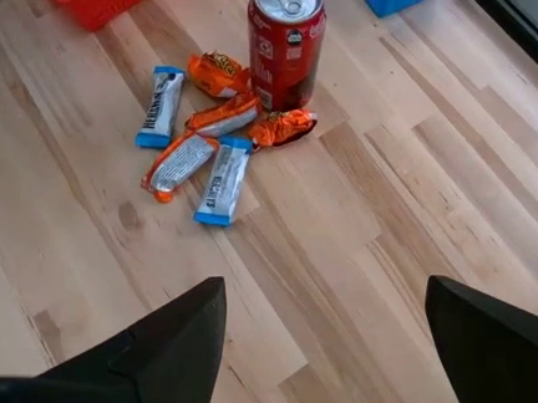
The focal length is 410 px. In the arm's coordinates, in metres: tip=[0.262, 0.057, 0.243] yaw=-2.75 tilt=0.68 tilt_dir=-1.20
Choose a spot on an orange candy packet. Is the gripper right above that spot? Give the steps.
Orange candy packet: at (218, 75)
Where the gripper would land: (301, 337)
Error right in the image ≈ -0.082 m
Error up in the image ≈ 0.248 m
Image right, in the arm's axes = (cos(yaw), sin(yaw)) = (cos(-2.75), sin(-2.75)) = (-0.924, -0.382)
Image up, in the arm's axes = (-sin(yaw), cos(yaw)) = (0.382, -0.924)
Move = error right × image right + error up × image up = -0.082 × (-0.924, -0.382) + 0.248 × (0.382, -0.924) = (0.171, -0.198) m
Target = tip + move = (0.262, 0.057) + (0.171, -0.198) = (0.433, -0.141) m
Distance to move = √(0.171² + (-0.198)²) = 0.262 m
Lined up (within 0.02 m)? 0.262 ≥ 0.02, so no
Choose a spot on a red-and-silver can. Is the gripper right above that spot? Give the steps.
Red-and-silver can: at (284, 20)
Where the gripper would land: (301, 337)
Error right in the image ≈ -0.017 m
Error up in the image ≈ 0.229 m
Image right, in the arm's axes = (cos(yaw), sin(yaw)) = (cos(-2.75), sin(-2.75)) = (-0.924, -0.382)
Image up, in the arm's axes = (-sin(yaw), cos(yaw)) = (0.382, -0.924)
Move = error right × image right + error up × image up = -0.017 × (-0.924, -0.382) + 0.229 × (0.382, -0.924) = (0.103, -0.205) m
Target = tip + move = (0.262, 0.057) + (0.103, -0.205) = (0.365, -0.148) m
Distance to move = √(0.103² + (-0.205)²) = 0.229 m
Lined up (within 0.02 m)? 0.229 ≥ 0.02, so no
